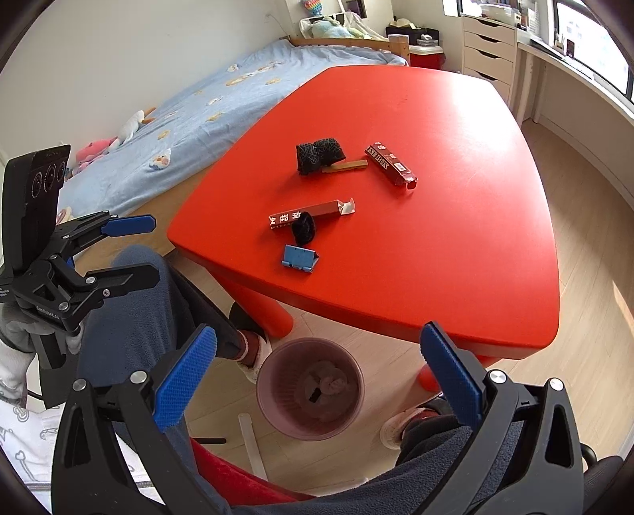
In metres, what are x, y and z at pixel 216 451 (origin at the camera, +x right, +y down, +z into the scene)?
(-0.304, 0.591, 0.528)

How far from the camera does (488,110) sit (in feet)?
1.129

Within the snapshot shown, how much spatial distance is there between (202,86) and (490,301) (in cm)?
177.9

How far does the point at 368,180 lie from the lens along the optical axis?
0.288 meters

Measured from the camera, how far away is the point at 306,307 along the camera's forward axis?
24.3cm

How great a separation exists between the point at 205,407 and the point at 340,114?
0.864 meters

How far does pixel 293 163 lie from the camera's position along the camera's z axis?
1.115 ft

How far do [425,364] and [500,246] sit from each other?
1.577 ft

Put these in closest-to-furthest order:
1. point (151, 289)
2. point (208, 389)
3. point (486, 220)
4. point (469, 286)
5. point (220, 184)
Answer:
1. point (469, 286)
2. point (486, 220)
3. point (151, 289)
4. point (220, 184)
5. point (208, 389)

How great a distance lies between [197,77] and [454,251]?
1859 millimetres

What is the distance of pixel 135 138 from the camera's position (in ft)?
3.295

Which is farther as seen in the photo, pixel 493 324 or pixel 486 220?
pixel 486 220

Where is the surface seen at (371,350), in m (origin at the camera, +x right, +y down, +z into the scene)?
(0.149, 0.252, 0.626)

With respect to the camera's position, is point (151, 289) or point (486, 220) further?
point (151, 289)

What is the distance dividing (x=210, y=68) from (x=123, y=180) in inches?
46.92

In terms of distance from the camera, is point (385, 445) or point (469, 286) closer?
point (469, 286)

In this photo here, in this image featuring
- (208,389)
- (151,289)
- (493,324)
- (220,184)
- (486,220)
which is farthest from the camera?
(208,389)

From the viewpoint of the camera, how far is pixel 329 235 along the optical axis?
10.02 inches

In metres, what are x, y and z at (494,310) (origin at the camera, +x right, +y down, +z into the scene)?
(0.158, 0.047, 0.173)

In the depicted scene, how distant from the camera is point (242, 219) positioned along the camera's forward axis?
0.298 metres

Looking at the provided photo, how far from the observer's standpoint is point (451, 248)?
0.216 m

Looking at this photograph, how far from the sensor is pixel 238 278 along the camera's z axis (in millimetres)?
271

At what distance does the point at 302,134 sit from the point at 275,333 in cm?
51.5
